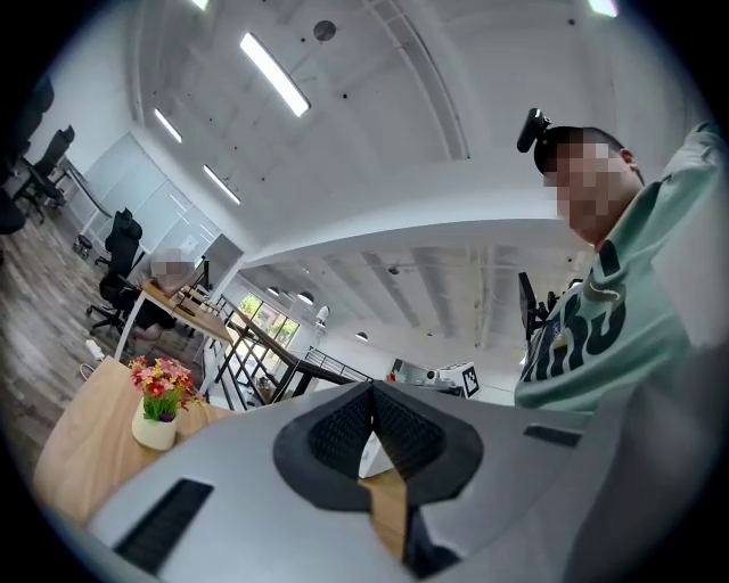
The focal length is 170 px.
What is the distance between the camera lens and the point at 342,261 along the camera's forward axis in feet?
16.56

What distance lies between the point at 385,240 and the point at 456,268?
2457 millimetres

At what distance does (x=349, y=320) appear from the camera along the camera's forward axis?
8636 mm

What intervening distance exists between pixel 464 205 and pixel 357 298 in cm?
576.3

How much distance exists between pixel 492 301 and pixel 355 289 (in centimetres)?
414.8

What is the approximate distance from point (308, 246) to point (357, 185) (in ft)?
4.86

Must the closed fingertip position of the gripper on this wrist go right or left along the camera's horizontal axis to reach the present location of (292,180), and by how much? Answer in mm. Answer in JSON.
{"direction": "left", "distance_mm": 1580}

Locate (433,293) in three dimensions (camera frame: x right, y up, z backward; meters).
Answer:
(1.707, -0.003, -4.227)

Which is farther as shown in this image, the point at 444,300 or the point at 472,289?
the point at 444,300

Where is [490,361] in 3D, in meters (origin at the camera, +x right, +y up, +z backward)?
(4.229, -2.342, -4.921)

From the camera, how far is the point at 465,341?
5.69 m

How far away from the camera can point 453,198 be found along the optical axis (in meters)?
1.18

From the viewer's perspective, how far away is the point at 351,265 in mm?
4994

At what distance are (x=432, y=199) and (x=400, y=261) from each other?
2.67 metres

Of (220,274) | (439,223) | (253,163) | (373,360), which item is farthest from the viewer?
(373,360)

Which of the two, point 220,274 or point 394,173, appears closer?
point 394,173

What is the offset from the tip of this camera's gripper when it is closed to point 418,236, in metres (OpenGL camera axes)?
(0.384, 0.481, -1.120)

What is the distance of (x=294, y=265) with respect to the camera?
241.81 inches

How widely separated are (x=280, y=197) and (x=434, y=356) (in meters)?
7.08

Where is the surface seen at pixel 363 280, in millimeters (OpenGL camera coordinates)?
(-79, 401, -5532)

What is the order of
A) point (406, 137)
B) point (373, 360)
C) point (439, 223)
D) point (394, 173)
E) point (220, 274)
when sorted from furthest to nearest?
point (373, 360) → point (220, 274) → point (394, 173) → point (406, 137) → point (439, 223)

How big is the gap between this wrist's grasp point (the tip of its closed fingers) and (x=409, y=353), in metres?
7.04

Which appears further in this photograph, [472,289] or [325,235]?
[472,289]

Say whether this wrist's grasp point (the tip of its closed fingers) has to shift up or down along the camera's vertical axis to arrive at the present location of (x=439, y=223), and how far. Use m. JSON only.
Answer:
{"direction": "up", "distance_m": 0.518}

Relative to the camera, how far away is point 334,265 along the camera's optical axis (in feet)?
17.29

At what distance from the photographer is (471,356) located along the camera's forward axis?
533.2 centimetres

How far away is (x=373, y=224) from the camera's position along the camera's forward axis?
5.025ft
